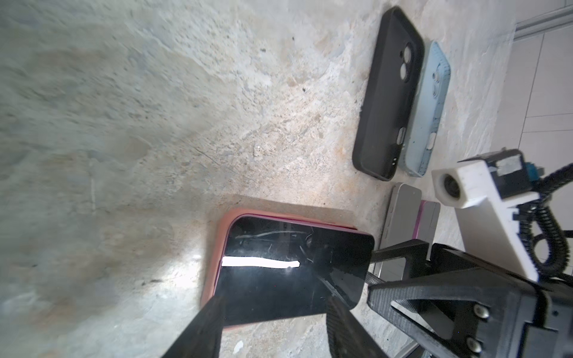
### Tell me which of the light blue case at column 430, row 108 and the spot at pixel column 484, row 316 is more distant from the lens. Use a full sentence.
As for the light blue case at column 430, row 108 and the spot at pixel column 484, row 316, the farther away is the light blue case at column 430, row 108.

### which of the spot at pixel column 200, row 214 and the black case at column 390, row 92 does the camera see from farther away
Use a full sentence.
Checking the spot at pixel column 200, row 214 against the black case at column 390, row 92, the farther from the camera turns out to be the black case at column 390, row 92.

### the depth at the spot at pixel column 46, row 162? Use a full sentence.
The estimated depth of the spot at pixel column 46, row 162 from the camera is 8.1 centimeters.

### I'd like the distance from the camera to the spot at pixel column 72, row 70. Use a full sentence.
The z-distance from the camera to the spot at pixel column 72, row 70 is 8.2 centimeters.

